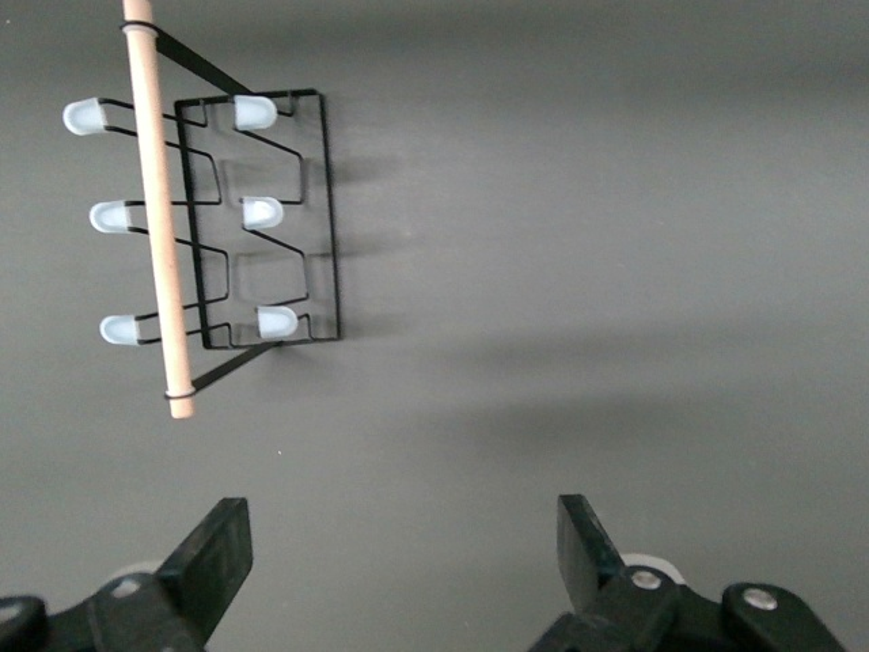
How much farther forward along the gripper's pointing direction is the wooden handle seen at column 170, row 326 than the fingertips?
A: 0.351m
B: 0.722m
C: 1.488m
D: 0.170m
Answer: D: 0.170m
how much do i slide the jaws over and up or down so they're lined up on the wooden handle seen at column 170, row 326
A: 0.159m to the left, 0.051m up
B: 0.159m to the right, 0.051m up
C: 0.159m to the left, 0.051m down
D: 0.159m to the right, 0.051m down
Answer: A: 0.159m to the left, 0.051m up
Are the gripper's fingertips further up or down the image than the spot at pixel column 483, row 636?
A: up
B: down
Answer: A: up
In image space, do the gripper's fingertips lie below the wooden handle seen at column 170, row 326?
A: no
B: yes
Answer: B: yes
